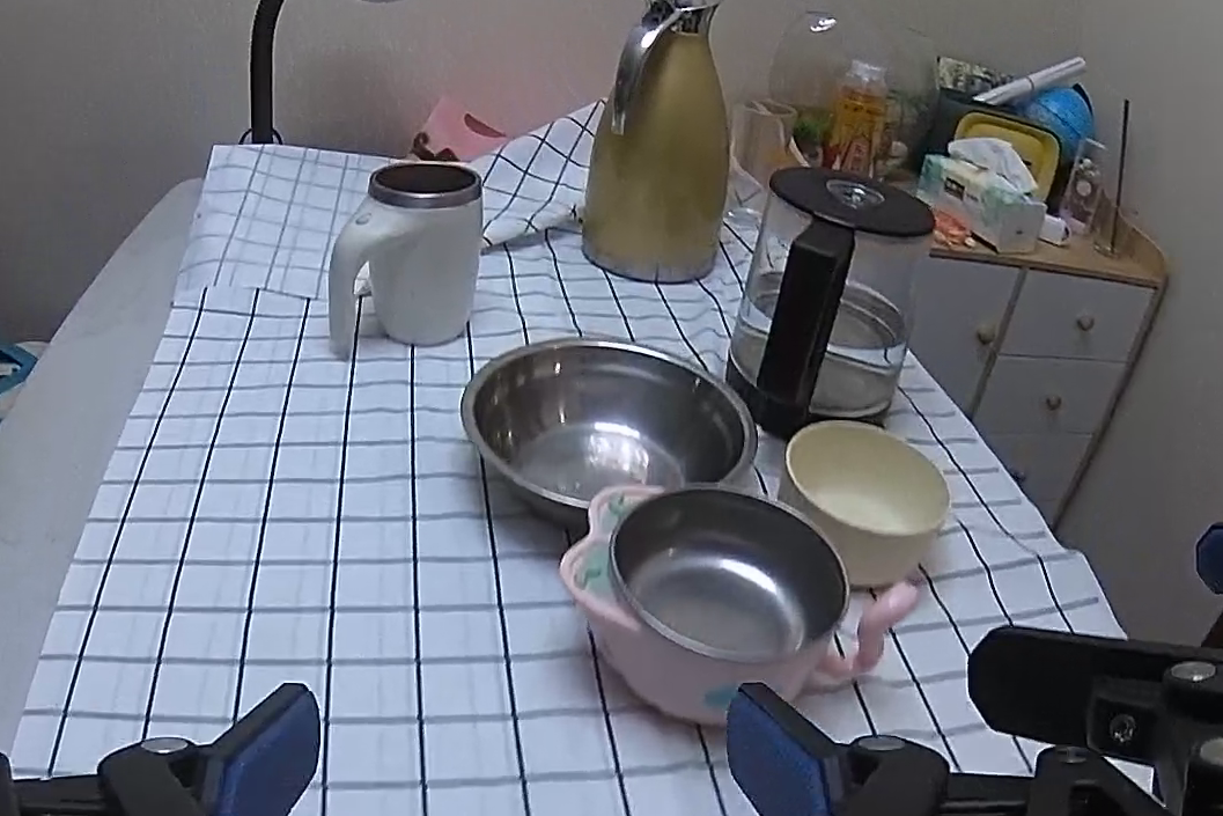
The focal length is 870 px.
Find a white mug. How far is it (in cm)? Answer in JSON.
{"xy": [412, 254], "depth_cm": 64.6}
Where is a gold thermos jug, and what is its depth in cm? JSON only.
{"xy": [656, 147], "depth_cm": 75.4}
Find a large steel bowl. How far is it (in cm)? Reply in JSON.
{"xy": [609, 426], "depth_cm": 60.5}
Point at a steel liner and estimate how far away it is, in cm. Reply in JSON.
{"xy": [719, 598], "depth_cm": 46.1}
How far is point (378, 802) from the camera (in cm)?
38.5
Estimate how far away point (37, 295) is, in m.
1.153
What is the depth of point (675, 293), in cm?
81.2
